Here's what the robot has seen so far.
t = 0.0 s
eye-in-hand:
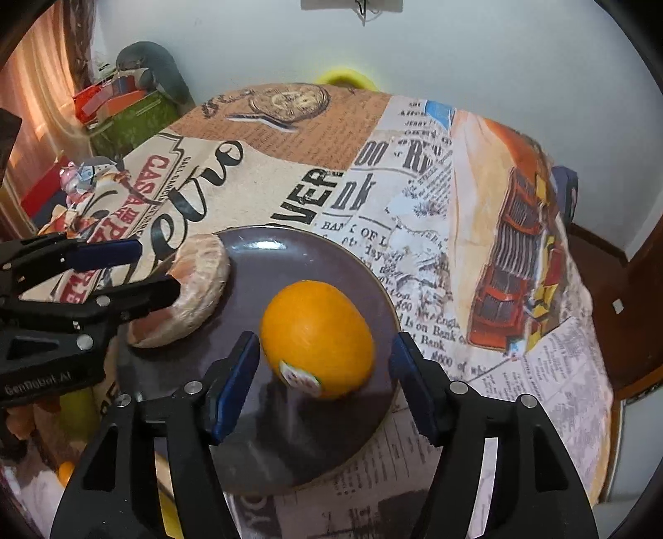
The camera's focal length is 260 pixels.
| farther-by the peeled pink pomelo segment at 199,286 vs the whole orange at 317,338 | 4.4 cm |
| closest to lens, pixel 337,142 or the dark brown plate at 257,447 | The dark brown plate at 257,447 |
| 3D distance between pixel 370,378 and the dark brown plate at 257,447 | 7.6 cm |
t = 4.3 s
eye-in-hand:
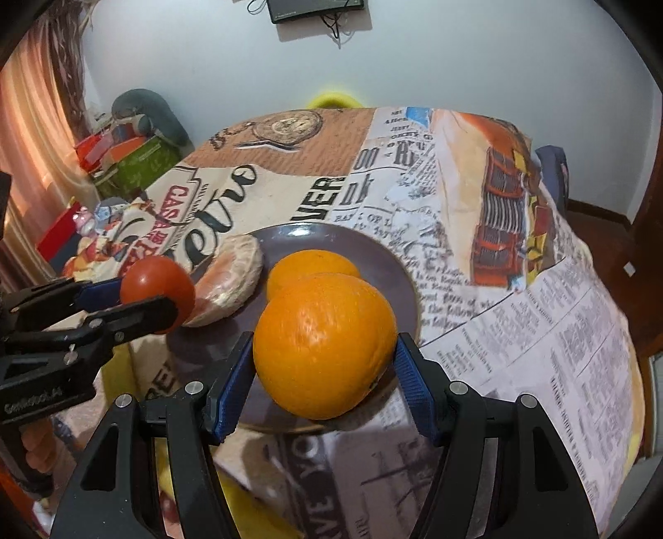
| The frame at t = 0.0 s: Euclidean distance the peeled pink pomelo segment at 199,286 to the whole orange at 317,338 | 9.3 cm |
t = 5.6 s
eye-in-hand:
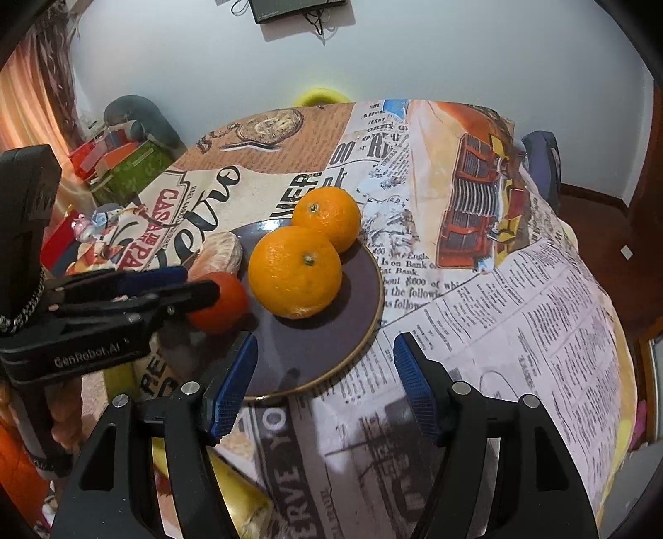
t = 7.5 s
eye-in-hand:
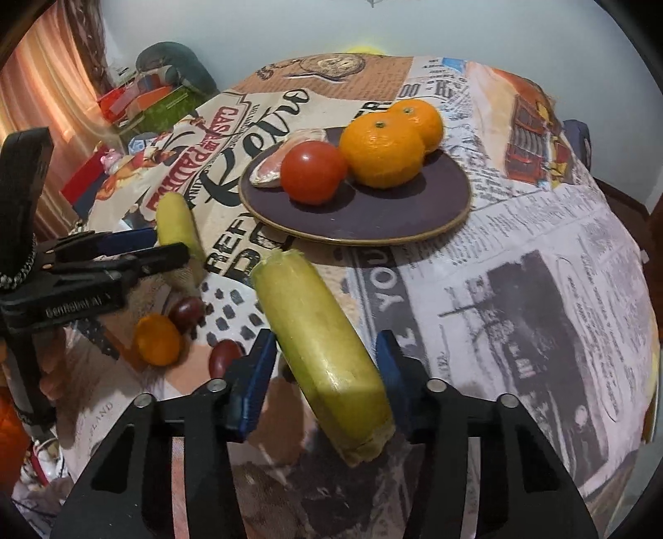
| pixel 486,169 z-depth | 19.3 cm |
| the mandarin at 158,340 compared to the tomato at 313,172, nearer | The mandarin |
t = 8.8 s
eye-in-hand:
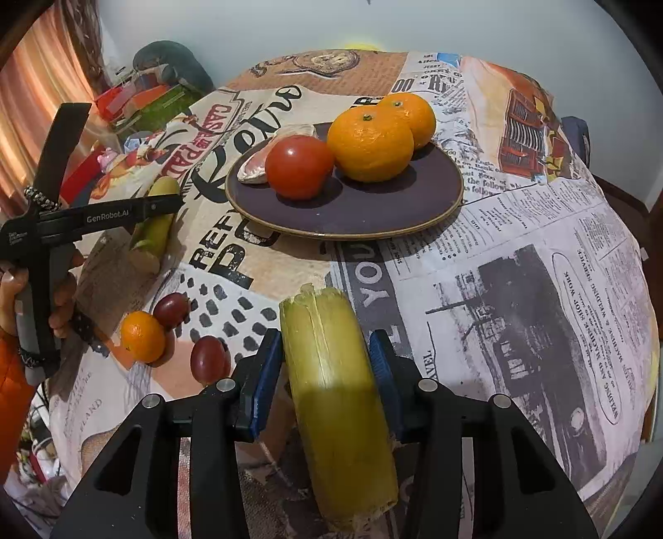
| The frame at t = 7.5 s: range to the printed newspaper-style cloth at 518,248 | 14.3 cm |
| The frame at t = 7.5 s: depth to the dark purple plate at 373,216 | 17.3 cm |
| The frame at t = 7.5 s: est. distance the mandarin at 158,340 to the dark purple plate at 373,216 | 16.4 cm |
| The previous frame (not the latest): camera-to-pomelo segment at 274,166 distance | 19.4 cm |
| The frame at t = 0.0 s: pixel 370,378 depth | 13.8 cm |
